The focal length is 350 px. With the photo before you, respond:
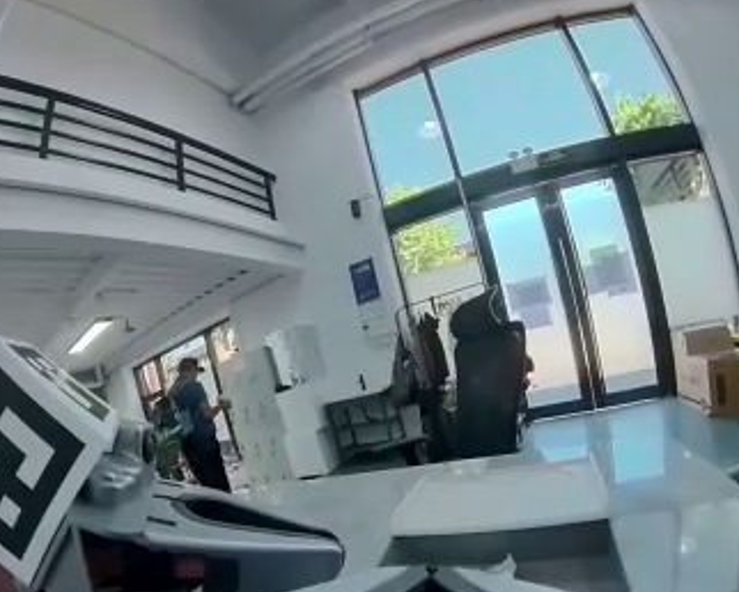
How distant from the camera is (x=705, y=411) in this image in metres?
1.84

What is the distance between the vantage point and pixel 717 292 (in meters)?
2.44

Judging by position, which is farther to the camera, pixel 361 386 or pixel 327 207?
pixel 327 207

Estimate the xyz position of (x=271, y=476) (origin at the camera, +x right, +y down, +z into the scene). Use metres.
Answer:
(-1.257, 2.086, 3.814)

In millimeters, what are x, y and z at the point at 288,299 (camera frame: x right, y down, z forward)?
(-998, 25, 4391)

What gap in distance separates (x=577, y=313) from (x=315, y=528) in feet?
11.71

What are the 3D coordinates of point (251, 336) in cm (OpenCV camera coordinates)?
(-156.6, 48.2, 462.1)

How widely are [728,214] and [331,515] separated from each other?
163.78 inches

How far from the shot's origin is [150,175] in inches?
119.51

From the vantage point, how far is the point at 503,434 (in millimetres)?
1023

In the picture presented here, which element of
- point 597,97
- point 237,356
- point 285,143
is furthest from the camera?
point 285,143

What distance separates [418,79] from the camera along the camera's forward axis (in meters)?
4.18

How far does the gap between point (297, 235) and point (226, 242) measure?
110.5 centimetres

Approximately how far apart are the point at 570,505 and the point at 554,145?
3.96m

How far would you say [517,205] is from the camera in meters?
3.51

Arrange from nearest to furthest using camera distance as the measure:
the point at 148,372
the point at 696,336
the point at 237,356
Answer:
1. the point at 696,336
2. the point at 237,356
3. the point at 148,372

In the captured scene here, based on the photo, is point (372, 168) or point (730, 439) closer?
point (730, 439)

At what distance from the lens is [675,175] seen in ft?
9.17

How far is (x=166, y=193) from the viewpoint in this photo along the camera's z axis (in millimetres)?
2917

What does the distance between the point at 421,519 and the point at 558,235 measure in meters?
3.59

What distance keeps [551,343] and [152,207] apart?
3.76 metres

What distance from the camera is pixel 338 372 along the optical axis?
3.96 meters

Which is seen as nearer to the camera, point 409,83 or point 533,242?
point 533,242
